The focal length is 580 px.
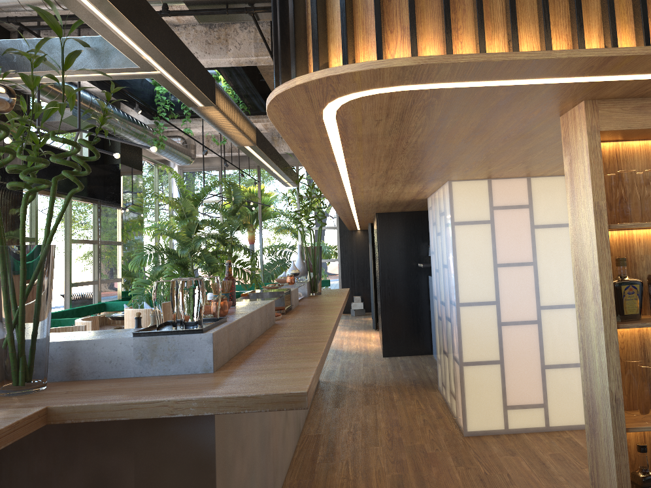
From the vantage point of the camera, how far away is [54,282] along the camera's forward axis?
9298 mm

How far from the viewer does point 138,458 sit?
2.35m

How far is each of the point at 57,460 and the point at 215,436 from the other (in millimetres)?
596

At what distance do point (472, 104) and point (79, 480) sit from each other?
2.06 m

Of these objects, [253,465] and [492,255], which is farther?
[492,255]

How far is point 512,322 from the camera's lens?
4.60 m

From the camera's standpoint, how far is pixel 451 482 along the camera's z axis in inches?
148

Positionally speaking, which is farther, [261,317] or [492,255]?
[492,255]

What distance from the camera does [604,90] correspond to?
2.00 m

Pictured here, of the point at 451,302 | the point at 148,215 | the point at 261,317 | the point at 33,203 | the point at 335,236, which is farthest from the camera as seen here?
the point at 335,236

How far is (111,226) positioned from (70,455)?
8833mm

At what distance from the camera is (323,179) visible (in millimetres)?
4236

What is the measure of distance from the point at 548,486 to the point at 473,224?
1955mm

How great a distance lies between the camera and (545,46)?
5.46 ft

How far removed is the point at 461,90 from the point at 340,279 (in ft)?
41.7

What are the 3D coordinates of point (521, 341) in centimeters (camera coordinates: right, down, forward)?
(157, 78, 459)

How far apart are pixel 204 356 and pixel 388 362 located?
19.0 ft

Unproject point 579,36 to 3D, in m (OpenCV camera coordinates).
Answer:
(0.77, -0.63, 1.65)

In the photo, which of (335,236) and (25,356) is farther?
(335,236)

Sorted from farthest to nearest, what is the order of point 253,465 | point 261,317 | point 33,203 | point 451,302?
point 33,203 > point 451,302 > point 261,317 > point 253,465

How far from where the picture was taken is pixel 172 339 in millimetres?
2352

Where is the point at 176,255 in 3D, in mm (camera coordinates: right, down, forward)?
(-2764, 191, 11218)

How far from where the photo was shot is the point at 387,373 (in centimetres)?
716
